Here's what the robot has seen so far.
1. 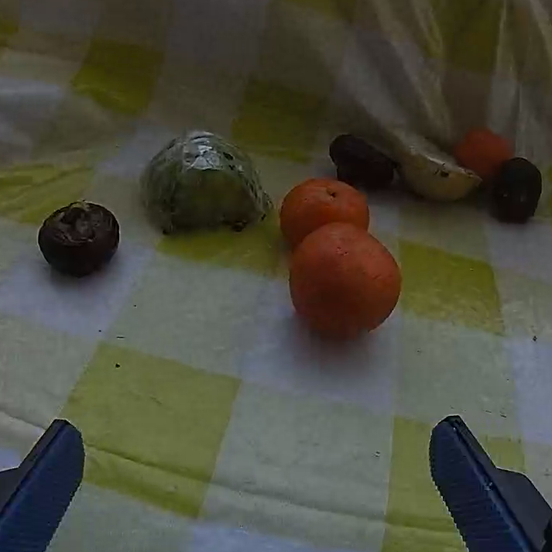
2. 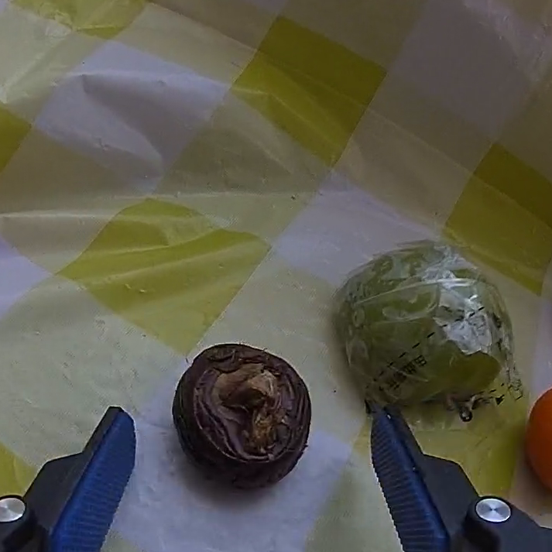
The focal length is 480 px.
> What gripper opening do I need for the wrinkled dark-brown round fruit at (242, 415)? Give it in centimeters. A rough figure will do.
4 cm
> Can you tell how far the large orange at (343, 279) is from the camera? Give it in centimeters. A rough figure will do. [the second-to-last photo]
17 cm
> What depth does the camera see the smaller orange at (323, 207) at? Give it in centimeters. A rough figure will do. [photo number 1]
21 cm
